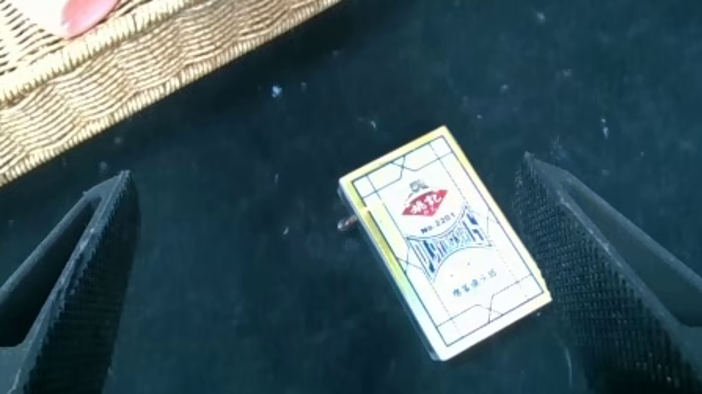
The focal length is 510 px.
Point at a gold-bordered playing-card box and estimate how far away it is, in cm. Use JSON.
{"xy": [460, 266], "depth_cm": 23.5}
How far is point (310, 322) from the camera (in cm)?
24.8
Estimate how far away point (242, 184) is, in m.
0.27
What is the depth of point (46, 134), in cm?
25.6
